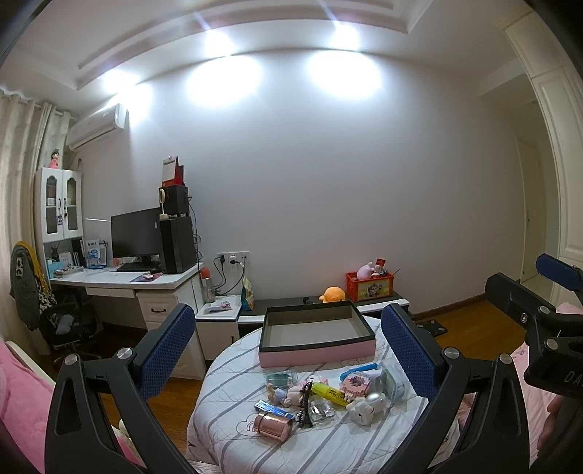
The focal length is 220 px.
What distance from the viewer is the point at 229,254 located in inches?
64.72

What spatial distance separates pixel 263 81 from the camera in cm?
147.6

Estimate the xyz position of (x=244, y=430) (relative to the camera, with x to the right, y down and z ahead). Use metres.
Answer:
(-0.073, 0.332, 0.284)

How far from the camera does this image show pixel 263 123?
1522 millimetres

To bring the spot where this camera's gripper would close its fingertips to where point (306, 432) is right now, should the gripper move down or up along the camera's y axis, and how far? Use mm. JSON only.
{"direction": "down", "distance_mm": 289}

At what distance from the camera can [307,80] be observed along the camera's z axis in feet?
4.82

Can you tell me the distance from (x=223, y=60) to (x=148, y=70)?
0.75 m

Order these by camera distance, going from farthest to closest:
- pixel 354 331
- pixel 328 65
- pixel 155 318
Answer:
pixel 328 65
pixel 155 318
pixel 354 331

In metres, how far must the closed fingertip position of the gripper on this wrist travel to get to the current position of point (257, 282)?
1.58

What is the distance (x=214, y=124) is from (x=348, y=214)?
1250mm

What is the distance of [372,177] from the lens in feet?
5.14

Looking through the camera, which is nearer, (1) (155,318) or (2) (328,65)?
(1) (155,318)

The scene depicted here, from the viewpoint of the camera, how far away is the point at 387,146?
153.0 cm

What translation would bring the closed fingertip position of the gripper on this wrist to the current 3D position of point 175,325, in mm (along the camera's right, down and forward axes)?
(-51, 5, -41)

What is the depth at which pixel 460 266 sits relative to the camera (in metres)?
1.65

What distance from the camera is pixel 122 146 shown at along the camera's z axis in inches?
61.41

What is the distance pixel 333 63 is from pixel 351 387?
2.10 m

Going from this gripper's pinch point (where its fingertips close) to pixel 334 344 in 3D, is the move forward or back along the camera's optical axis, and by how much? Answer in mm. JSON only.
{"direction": "forward", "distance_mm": 321}

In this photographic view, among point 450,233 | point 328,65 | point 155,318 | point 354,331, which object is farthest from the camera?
point 450,233

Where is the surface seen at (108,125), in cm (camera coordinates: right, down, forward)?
(-165.6, -107.4, 139.3)

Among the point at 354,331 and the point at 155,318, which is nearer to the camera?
the point at 354,331

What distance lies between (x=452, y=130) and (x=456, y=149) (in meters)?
0.19

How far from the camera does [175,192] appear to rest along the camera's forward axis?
1337 mm

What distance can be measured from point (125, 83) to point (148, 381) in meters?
2.62

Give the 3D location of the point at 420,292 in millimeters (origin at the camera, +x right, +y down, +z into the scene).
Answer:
(1180, 461, 1678)

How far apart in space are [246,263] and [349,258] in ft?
2.56

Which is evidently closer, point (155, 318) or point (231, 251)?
point (155, 318)
